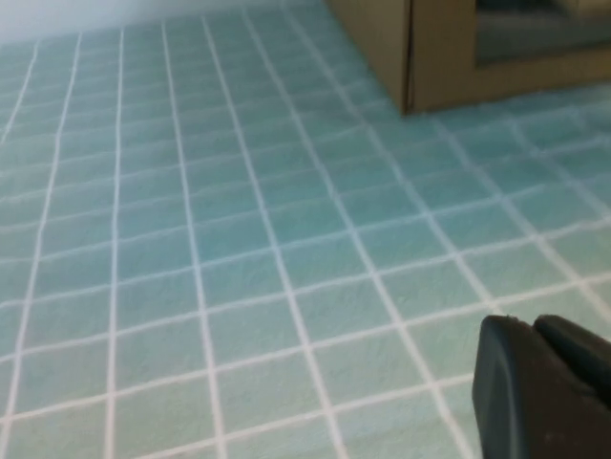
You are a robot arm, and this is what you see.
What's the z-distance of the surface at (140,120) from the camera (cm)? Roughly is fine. about 41 centimetres
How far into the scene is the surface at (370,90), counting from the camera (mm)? about 408 millimetres
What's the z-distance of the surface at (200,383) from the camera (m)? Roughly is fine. about 0.23 metres
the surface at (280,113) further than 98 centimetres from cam no
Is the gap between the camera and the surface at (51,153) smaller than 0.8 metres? yes
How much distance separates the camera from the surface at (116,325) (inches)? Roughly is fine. about 10 inches
